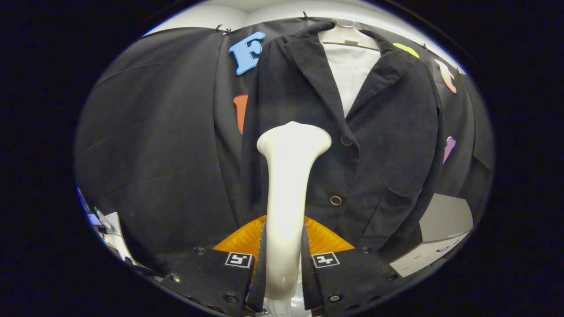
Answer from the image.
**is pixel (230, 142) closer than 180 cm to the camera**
yes

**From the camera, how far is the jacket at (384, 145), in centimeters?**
19.0

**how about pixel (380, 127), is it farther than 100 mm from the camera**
yes

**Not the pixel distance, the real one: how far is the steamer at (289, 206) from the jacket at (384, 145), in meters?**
0.189

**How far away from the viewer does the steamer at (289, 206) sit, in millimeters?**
114

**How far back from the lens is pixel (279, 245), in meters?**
0.092

